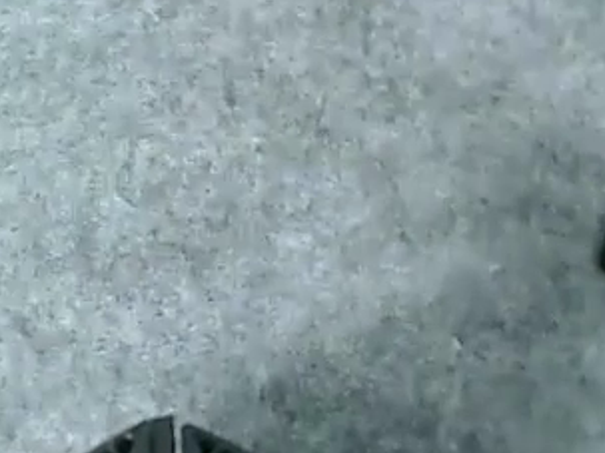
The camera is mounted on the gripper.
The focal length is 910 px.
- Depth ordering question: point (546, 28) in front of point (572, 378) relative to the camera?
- No
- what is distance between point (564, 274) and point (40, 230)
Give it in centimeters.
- 9.5 cm
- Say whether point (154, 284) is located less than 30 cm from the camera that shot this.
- Yes
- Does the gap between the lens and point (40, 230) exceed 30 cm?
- No
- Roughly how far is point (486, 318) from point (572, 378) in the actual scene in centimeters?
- 1.7 cm
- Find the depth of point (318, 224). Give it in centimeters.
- 16.8 cm
